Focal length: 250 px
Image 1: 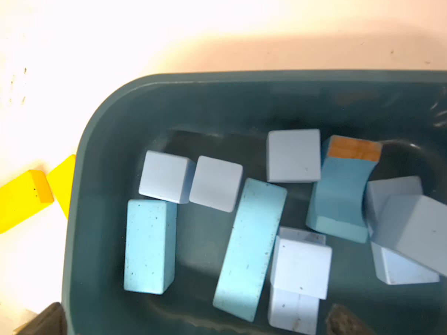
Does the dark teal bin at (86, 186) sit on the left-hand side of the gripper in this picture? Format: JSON {"value": true}
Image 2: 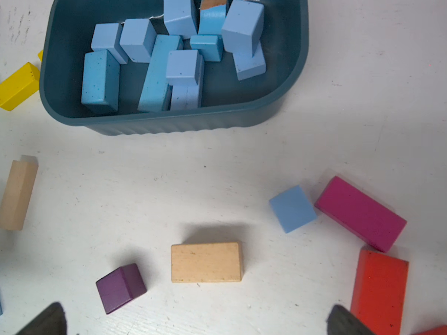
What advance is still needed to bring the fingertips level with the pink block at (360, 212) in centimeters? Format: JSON {"value_cm": 10.8}
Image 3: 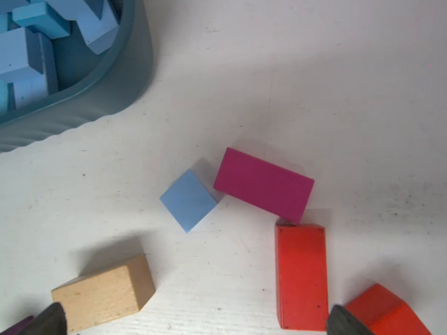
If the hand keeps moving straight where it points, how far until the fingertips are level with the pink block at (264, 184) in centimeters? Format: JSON {"value_cm": 8.3}
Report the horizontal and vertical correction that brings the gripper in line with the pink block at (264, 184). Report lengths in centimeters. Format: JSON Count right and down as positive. {"right_cm": 4.3, "down_cm": -1.0}
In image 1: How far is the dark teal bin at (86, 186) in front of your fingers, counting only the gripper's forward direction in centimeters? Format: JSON {"value_cm": 6.7}
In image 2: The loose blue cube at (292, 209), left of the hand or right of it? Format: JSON {"value": "right"}
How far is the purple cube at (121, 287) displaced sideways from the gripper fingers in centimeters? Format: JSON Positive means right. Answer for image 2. {"right_cm": -6.8}
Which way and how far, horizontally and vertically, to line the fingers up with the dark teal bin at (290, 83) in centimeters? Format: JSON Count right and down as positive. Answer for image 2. {"right_cm": 6.8, "down_cm": -6.3}
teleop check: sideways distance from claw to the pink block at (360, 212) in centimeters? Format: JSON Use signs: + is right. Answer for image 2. {"right_cm": 13.1}
